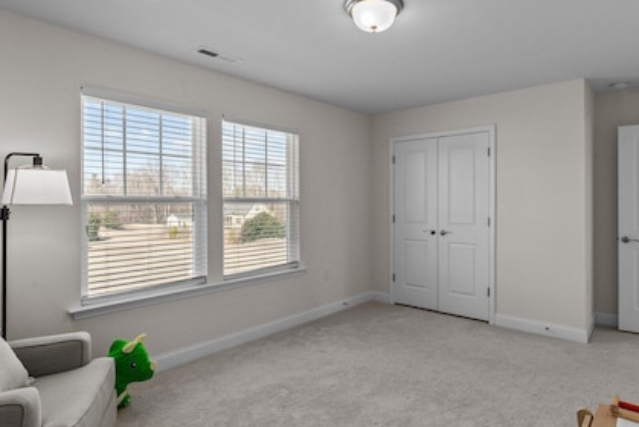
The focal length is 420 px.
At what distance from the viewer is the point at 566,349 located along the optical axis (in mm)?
3529

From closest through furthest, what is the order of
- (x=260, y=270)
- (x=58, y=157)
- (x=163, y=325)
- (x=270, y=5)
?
(x=270, y=5) < (x=58, y=157) < (x=163, y=325) < (x=260, y=270)

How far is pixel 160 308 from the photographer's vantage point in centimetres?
346

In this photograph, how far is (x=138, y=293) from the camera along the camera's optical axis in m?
3.38

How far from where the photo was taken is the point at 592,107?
4086 mm

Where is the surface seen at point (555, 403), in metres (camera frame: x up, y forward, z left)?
(-1.24, 2.61, -1.56)

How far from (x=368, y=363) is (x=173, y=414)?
4.84 feet

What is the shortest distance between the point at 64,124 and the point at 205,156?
41.3 inches

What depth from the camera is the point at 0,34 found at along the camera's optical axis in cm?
270

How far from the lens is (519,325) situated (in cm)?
417

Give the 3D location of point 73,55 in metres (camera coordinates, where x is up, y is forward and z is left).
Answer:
(1.08, 2.98, 1.65)

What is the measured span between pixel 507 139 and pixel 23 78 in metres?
4.11

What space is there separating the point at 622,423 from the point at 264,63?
3.30 metres

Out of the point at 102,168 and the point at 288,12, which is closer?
the point at 288,12

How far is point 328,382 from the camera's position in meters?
3.08

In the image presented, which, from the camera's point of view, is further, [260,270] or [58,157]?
[260,270]

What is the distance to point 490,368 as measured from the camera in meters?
3.22

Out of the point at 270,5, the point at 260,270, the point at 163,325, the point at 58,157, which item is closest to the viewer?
the point at 270,5

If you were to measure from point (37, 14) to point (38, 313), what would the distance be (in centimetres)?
188

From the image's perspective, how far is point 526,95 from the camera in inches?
160

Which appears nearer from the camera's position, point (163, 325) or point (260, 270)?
point (163, 325)

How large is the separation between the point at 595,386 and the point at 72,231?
12.5 feet

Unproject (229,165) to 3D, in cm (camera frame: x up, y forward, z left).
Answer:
(45, 396, 81)
